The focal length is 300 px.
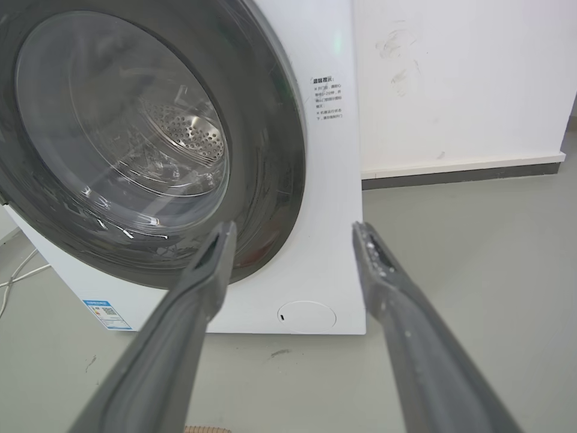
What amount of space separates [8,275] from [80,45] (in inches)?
45.66

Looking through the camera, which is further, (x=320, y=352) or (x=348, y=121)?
(x=320, y=352)

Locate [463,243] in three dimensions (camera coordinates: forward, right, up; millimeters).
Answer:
(783, 466, -71)

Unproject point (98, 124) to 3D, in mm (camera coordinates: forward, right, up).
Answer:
(446, -292, 141)

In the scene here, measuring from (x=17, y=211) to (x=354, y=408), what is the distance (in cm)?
65.8

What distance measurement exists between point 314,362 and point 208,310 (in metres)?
0.589

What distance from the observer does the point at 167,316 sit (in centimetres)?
7.4

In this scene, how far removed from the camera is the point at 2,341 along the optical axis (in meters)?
0.808

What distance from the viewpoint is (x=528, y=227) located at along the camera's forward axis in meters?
0.782

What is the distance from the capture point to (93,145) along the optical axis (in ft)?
1.533

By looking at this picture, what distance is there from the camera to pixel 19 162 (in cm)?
42.0

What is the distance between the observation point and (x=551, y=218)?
2.586 ft

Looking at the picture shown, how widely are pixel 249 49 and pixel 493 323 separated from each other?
0.671 metres

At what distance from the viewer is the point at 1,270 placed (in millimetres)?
1105

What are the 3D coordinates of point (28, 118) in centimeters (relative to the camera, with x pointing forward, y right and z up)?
(39.7, -36.2, 13.6)

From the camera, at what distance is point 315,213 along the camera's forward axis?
421 mm

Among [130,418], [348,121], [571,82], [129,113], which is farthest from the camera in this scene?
[571,82]

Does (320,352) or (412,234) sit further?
(412,234)

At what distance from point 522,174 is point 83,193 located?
47.69 inches

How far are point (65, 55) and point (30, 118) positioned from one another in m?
0.110

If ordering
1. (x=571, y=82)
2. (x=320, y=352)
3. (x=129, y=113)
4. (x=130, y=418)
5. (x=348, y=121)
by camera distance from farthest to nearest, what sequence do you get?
(x=571, y=82), (x=320, y=352), (x=129, y=113), (x=348, y=121), (x=130, y=418)

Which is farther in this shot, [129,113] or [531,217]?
[531,217]

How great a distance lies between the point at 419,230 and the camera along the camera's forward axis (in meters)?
0.859
